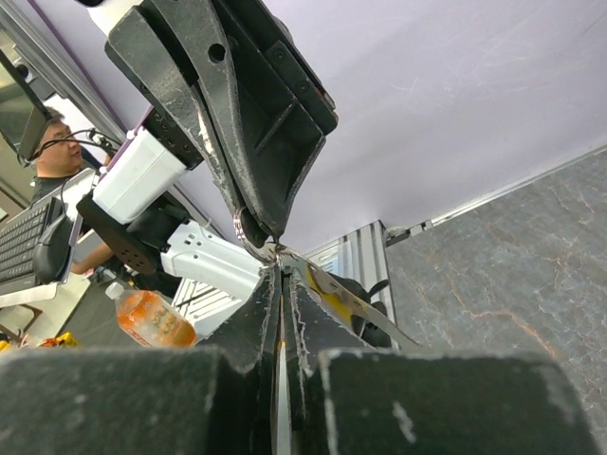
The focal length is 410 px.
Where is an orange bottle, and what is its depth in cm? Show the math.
Position in the image: (151, 321)
Endpoints: (130, 336), (164, 299)
Span in the image = sqrt((164 - 130)^2 + (336 - 299)^2) = 50 px
Physical span: about 9.3 cm
Distance from the camera = focal length * physical span / span in the image = 410 * 9.3 / 50 = 76.3 cm
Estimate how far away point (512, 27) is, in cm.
58.0
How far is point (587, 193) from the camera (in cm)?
54.9
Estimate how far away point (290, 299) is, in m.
0.112
